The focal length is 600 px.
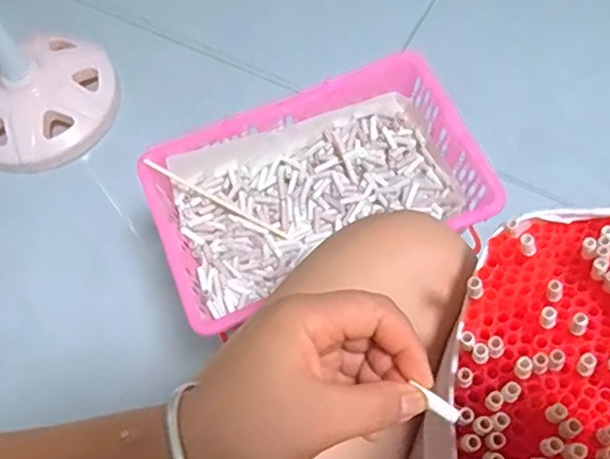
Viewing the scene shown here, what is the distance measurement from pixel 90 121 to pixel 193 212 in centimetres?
46.0

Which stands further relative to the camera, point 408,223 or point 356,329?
point 408,223

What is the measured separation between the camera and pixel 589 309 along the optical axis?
362 mm

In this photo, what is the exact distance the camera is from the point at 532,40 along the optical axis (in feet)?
3.819

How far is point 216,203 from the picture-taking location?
65.2cm

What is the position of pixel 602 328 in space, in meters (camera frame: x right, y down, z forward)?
(0.176, 0.058, 0.354)

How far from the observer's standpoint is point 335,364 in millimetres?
308

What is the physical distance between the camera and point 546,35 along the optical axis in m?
1.170

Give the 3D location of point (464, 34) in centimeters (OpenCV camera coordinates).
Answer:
(30.8, -37.4, 115.1)

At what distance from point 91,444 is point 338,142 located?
17.88 inches

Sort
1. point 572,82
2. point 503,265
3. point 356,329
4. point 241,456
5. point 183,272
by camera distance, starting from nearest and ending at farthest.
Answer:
1. point 241,456
2. point 356,329
3. point 503,265
4. point 183,272
5. point 572,82

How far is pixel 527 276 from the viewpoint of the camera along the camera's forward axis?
357 millimetres

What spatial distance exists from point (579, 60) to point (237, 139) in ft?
2.662

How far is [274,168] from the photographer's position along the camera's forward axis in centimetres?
68.2

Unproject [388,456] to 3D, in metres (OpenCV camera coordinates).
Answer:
(0.053, 0.144, 0.381)

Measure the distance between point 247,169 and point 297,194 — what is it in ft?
0.206

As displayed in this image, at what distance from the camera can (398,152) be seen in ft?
2.221

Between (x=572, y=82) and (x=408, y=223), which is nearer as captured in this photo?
(x=408, y=223)

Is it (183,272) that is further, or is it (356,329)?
(183,272)

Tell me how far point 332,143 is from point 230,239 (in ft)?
0.517

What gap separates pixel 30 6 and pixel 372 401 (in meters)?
1.323

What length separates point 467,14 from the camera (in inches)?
46.01

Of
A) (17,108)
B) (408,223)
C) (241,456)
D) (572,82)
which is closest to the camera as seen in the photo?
(241,456)
